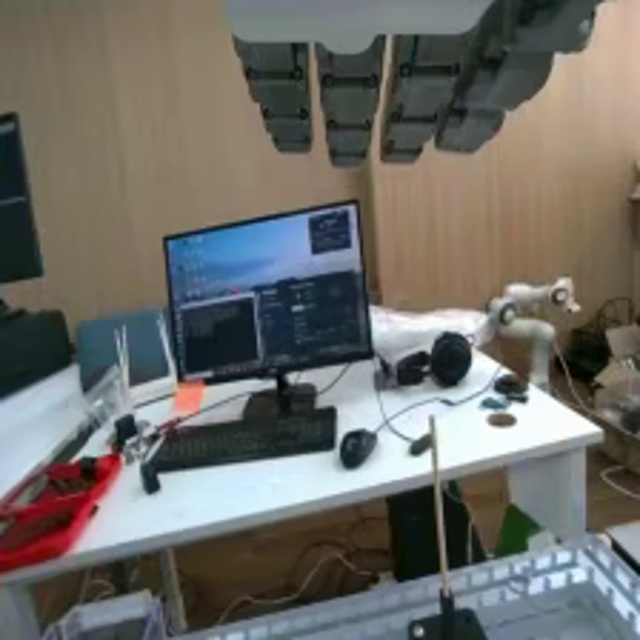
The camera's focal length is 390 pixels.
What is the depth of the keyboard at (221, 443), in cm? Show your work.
True size ≈ 44.8 cm
Endpoints: (154, 453), (335, 428)
Size in pixels = √((335 - 154)² + (453 - 428)²) = 183 px
Depth = focal length × true size / size in pixels = 390 × 44.8 / 183 = 95.5 cm
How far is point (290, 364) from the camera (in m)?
1.072
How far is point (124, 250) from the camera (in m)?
2.589
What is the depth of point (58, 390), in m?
1.182
